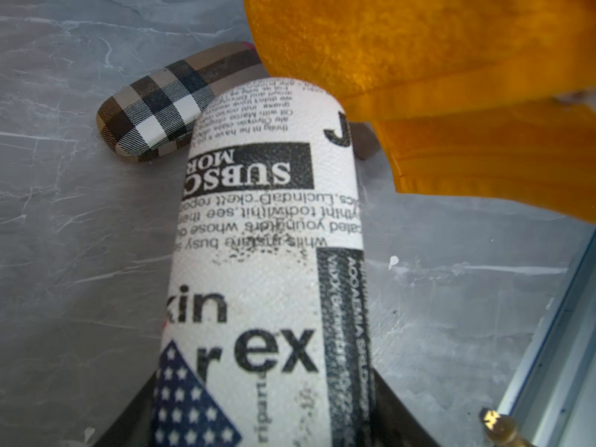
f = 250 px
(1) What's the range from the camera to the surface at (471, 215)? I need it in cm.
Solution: The camera is 26.7 centimeters from the surface at (471, 215).
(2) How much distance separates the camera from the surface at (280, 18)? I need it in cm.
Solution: Maybe 13.6 centimeters.
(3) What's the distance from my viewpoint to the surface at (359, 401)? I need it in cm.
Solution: Its depth is about 6.4 centimeters.
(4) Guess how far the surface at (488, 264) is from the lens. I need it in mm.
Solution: Depth: 254 millimeters.
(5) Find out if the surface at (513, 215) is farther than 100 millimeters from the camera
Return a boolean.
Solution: True
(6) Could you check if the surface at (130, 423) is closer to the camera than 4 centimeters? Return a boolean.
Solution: False
